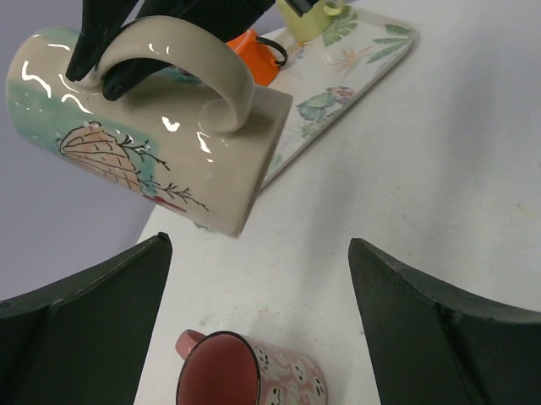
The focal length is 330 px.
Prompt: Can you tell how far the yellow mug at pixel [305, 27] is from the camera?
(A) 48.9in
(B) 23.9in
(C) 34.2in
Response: B

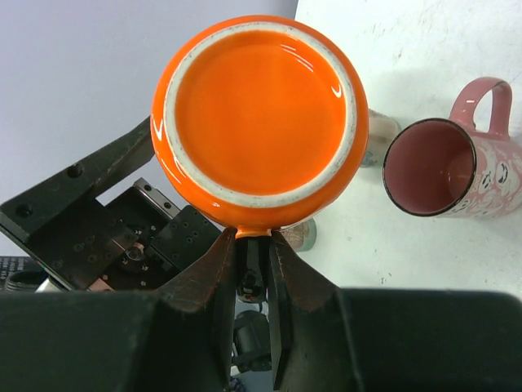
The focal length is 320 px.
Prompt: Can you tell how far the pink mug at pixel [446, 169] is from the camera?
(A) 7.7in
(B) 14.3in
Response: B

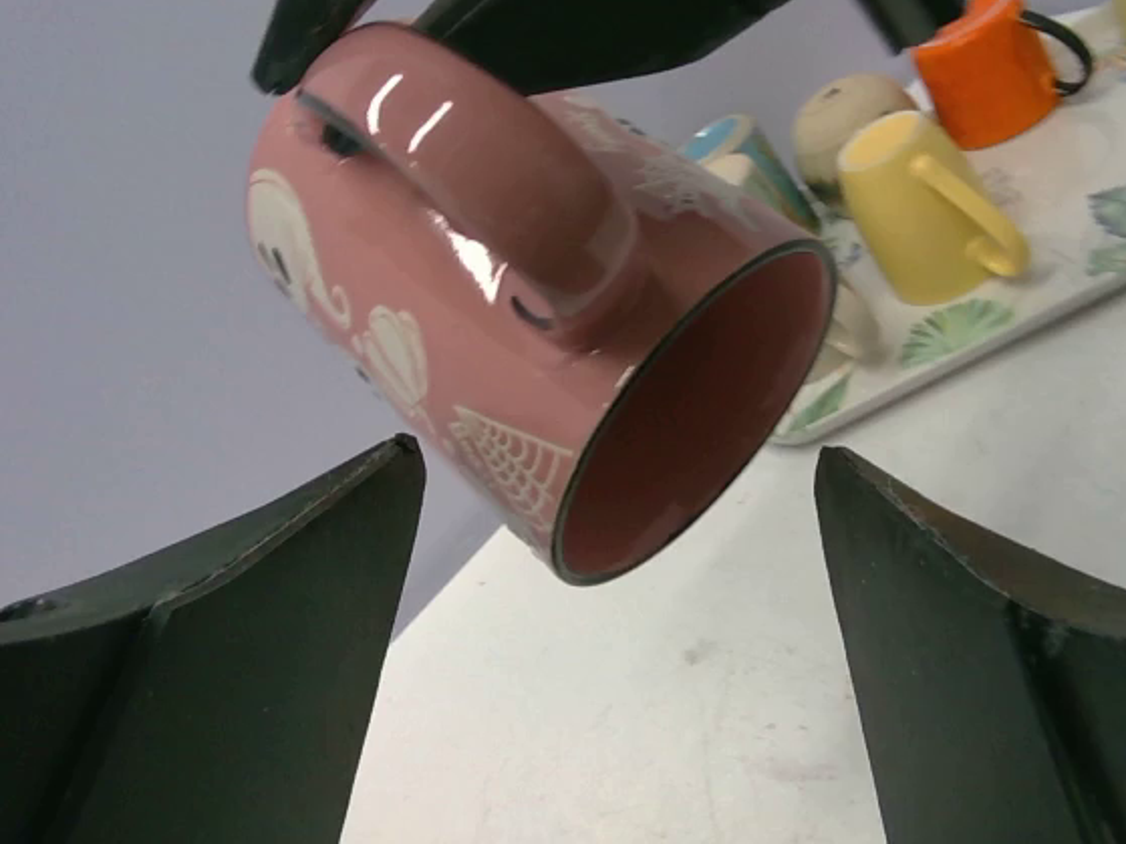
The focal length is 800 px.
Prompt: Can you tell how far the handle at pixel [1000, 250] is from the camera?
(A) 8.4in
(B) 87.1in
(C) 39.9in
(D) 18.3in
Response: D

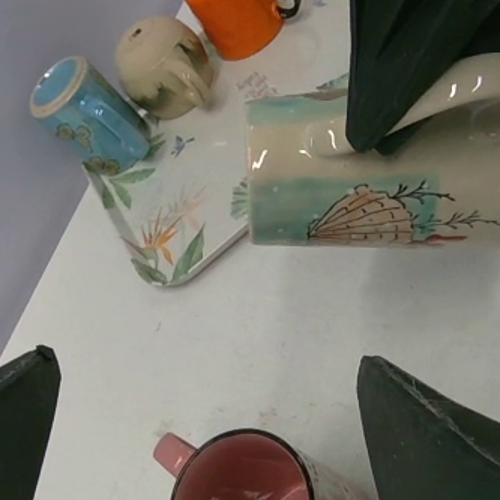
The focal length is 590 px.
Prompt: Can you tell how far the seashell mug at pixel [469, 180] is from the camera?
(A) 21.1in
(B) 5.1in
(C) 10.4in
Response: C

